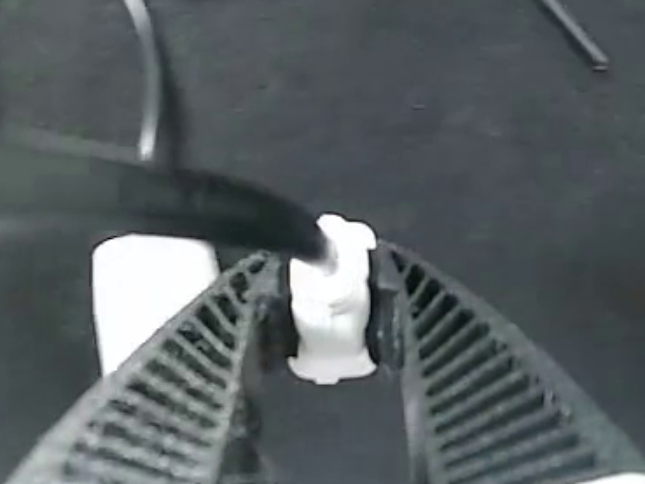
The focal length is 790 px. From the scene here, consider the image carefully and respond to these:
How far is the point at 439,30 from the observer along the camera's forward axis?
244mm

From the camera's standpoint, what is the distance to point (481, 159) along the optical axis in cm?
23.1

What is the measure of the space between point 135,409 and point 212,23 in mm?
183

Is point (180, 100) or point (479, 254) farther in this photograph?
point (180, 100)

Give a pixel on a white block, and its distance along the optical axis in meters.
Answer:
[149, 289], 0.217 meters

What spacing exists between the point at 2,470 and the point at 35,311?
0.140 ft

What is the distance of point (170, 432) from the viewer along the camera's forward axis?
0.094m

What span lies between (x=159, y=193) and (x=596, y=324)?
0.175 meters

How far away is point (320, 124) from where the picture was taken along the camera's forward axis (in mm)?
241

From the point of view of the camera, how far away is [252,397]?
0.344 feet

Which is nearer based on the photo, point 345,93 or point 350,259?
point 350,259

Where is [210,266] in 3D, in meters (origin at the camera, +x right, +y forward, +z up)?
(-0.031, 0.226, -0.007)

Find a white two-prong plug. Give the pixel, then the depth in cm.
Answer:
[331, 334], 12.7 cm

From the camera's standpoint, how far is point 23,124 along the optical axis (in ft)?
0.838

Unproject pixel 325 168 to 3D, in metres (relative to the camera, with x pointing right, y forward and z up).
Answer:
(0.001, 0.238, 0.022)

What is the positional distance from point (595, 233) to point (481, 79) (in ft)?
0.190

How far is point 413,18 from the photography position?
9.68 inches

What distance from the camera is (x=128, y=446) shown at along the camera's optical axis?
3.64 inches

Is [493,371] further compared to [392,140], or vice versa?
[392,140]
